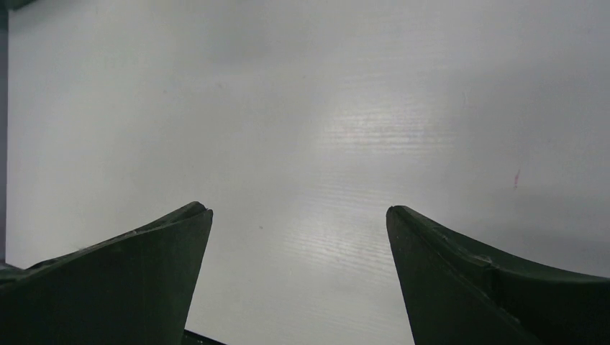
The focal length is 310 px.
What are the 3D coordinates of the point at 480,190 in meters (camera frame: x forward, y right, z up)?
(0.249, 0.143, -0.015)

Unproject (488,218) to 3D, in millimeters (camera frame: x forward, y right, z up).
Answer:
(247, 149, -38)

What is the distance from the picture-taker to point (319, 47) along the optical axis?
12.09 inches

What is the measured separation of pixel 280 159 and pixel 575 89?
0.818 ft

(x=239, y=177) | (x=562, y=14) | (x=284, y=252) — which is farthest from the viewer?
(x=239, y=177)

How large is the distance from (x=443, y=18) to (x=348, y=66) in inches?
3.47

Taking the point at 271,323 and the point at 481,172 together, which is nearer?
the point at 481,172

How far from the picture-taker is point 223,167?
35.9cm

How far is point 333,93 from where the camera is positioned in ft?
0.989

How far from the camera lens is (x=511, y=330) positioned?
0.062m

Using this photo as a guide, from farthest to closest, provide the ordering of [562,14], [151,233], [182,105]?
1. [182,105]
2. [562,14]
3. [151,233]

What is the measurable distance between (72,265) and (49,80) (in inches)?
23.67

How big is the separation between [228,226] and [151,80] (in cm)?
22.3

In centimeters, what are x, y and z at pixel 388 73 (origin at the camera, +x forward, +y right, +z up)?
(27.9, 7.8, 8.8)

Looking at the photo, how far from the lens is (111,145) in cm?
44.6

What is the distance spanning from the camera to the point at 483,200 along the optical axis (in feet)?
0.813

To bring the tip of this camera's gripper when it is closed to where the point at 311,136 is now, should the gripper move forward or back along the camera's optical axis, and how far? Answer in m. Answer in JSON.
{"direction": "forward", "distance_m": 0.162}

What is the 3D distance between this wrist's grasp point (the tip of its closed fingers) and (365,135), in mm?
160

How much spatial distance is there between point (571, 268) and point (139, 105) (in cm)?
49.0

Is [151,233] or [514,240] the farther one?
[514,240]

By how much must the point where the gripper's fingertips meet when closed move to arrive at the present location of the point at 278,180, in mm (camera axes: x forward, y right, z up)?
(179, -23, 8)

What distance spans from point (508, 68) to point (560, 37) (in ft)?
0.122

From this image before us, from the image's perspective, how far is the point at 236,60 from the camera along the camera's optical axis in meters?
0.350

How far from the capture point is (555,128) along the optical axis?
0.228 meters

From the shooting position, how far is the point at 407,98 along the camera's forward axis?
0.892ft

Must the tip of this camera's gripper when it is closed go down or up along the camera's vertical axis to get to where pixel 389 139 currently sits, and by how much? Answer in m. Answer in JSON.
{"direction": "up", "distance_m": 0.047}
